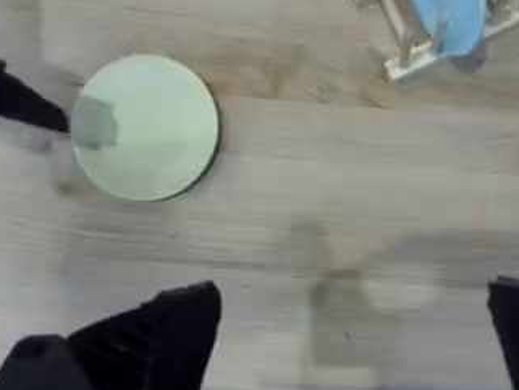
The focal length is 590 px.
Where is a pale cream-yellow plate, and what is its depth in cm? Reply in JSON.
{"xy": [146, 127], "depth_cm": 46.7}
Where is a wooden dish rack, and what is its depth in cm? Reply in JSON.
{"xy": [406, 65], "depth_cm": 45.2}
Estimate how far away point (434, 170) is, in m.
0.465
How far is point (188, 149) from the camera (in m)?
0.466
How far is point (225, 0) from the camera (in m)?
0.472
